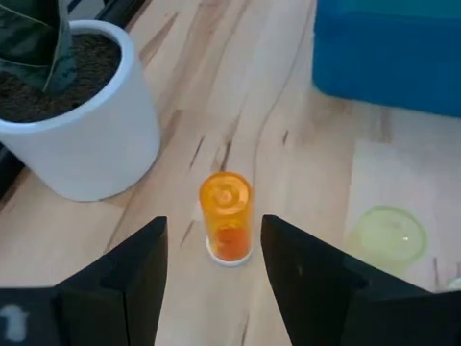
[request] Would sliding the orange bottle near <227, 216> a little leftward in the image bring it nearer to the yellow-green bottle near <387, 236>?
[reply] No
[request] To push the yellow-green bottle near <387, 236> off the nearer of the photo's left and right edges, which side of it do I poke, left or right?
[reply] Left
